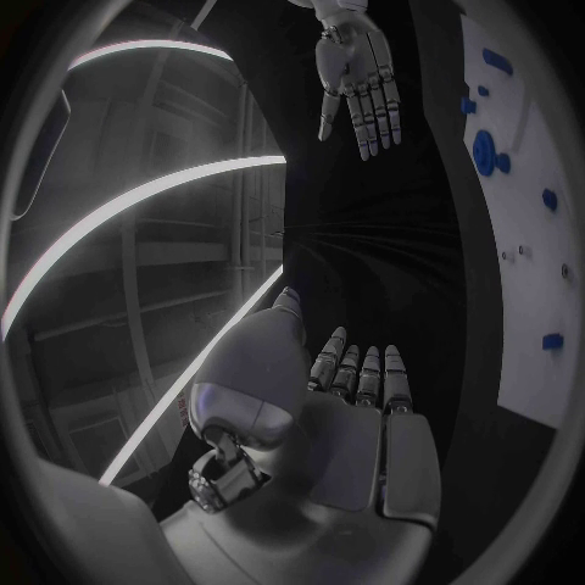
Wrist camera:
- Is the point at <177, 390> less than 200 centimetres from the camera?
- Yes.
